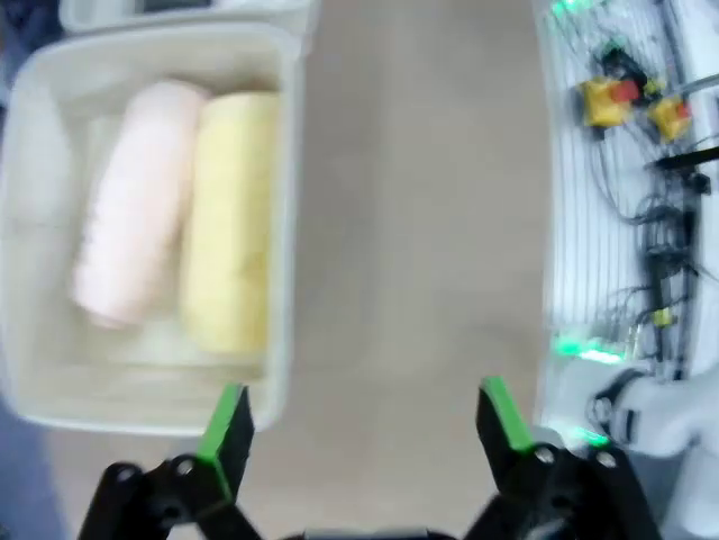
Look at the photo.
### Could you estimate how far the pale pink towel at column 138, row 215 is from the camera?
29.5 cm

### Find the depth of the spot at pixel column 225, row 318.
31.3 cm

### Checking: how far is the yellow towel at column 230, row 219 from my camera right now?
30.6 cm

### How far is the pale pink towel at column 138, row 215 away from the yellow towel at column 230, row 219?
7.9 cm

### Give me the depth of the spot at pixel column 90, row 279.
28.5 cm

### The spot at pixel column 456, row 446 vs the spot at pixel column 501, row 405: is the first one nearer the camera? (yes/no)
No

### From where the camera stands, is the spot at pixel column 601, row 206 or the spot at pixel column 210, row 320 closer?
The spot at pixel column 210, row 320

